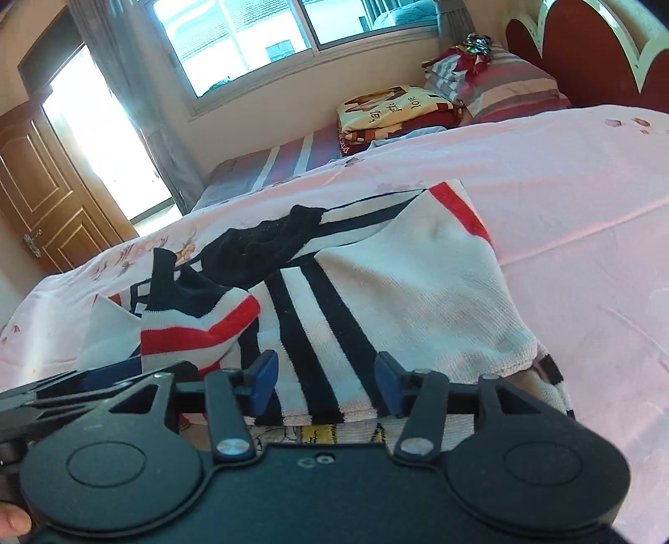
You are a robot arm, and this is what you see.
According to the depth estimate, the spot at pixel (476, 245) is 8.4 inches from the camera.
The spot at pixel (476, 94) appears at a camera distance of 35.7 inches.
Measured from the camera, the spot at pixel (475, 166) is 12.5 inches away.
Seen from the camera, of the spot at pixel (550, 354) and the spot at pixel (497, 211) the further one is the spot at pixel (497, 211).
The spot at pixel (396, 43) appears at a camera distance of 51.3 inches.
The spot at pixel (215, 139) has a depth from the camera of 66.0 inches.
